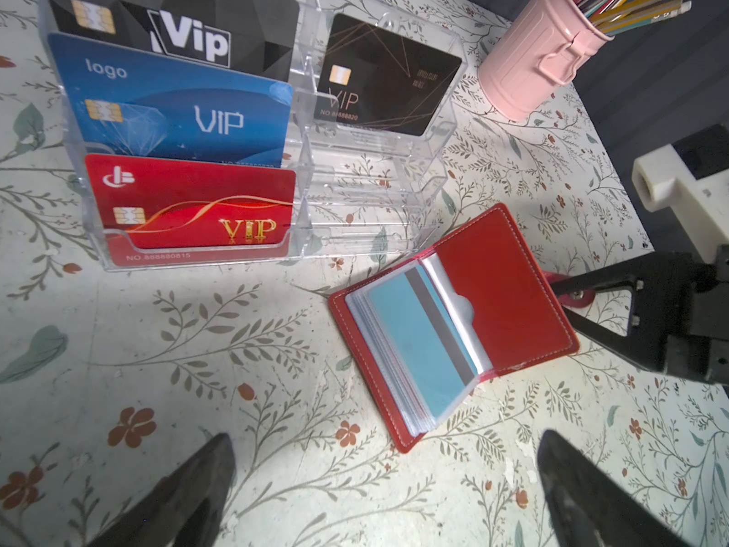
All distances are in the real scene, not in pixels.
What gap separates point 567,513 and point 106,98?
0.210m

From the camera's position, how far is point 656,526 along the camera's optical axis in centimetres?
5.6

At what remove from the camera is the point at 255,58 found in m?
0.152

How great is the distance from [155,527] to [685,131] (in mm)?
721

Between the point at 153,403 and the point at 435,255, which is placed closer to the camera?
the point at 153,403

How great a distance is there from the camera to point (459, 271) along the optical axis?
0.227 meters

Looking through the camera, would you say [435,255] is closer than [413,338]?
No

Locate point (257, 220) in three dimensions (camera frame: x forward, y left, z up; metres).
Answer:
(0.178, 0.060, 0.028)

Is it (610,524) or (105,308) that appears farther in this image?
(105,308)

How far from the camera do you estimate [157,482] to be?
145 mm

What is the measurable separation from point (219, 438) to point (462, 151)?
0.322 metres

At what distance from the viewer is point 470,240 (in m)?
0.220

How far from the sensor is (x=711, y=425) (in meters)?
0.357

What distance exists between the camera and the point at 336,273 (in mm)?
215

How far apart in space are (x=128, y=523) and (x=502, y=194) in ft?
1.167

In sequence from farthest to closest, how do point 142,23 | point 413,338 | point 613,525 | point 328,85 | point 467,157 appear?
1. point 467,157
2. point 413,338
3. point 328,85
4. point 142,23
5. point 613,525

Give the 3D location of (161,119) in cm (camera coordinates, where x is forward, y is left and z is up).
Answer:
(14.6, 9.2, 6.5)

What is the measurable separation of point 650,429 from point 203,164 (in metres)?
0.457

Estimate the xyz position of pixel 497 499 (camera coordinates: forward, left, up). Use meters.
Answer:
(0.208, -0.094, -0.147)

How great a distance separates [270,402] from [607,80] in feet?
2.441

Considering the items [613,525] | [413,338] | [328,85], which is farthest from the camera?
[413,338]

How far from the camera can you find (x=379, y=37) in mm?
163

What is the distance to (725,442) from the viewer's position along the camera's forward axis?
357mm
